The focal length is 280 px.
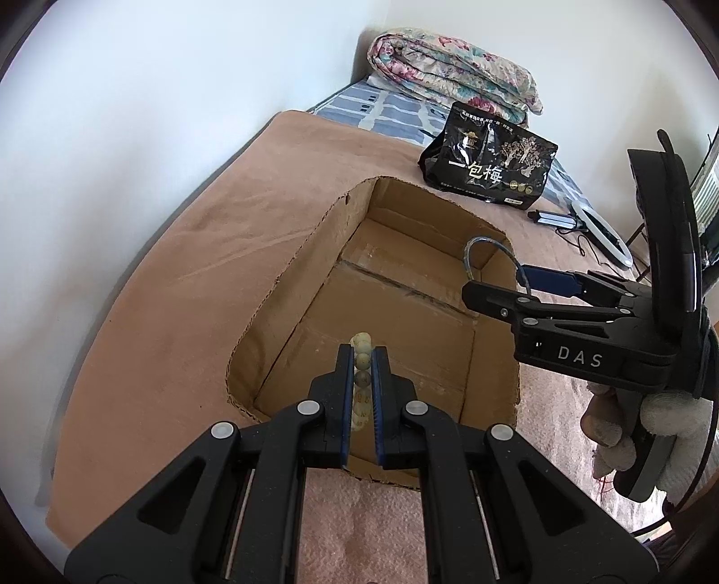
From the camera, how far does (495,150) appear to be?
37.6cm

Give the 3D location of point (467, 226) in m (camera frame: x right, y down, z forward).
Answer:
(0.117, -0.062, 0.283)

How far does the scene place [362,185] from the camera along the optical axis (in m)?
0.267

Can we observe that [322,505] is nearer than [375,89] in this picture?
Yes

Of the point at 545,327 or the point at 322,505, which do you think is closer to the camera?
the point at 545,327

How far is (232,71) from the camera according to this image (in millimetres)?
268

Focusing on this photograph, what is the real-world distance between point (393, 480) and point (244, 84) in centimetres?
48.6

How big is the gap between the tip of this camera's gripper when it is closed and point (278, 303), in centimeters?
7.6

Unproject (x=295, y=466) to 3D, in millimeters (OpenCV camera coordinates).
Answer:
(-16, 44, 54)

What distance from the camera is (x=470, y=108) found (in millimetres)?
324

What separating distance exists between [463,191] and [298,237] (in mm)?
296

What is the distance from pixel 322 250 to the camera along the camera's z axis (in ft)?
0.756

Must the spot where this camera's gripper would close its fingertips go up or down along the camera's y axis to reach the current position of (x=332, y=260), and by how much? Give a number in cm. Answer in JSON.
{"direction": "up", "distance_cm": 5.6}

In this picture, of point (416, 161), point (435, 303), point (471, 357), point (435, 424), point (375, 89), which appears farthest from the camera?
point (375, 89)

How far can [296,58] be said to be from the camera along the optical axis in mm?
416

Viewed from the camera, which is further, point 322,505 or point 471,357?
point 471,357

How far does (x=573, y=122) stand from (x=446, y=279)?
173.3cm

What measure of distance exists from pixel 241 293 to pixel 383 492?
20.0 cm

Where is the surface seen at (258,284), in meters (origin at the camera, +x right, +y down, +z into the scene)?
(-0.092, 0.001, 0.240)

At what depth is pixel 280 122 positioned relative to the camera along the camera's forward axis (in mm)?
434

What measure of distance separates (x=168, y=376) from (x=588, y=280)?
1.065 feet

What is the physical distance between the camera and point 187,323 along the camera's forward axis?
200 mm

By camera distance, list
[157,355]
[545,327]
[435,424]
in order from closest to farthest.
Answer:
[435,424] < [545,327] < [157,355]

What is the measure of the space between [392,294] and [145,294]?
0.783 ft

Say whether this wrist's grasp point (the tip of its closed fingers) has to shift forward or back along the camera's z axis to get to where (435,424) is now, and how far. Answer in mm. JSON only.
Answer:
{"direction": "back", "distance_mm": 61}

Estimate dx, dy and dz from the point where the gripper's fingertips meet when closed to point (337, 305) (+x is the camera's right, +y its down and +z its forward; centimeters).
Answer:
(-2.0, -1.6, 11.1)

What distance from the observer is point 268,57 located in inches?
12.93
